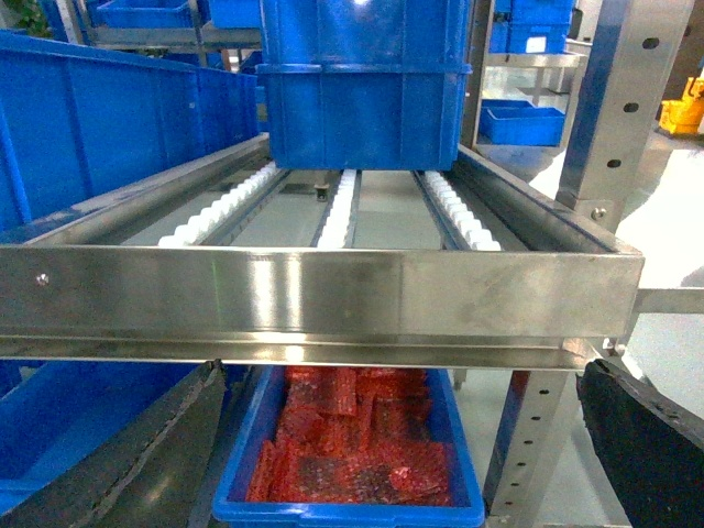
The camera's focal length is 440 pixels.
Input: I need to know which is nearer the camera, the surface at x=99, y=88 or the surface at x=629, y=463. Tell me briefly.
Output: I'd say the surface at x=629, y=463.
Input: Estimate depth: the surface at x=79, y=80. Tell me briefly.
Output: I'd say 463 millimeters.
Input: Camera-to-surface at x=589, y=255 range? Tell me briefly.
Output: It's roughly 302 millimeters from the lens.
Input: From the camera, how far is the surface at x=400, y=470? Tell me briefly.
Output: 689 millimeters.
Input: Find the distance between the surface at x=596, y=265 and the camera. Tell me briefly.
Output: That's 304 millimeters.
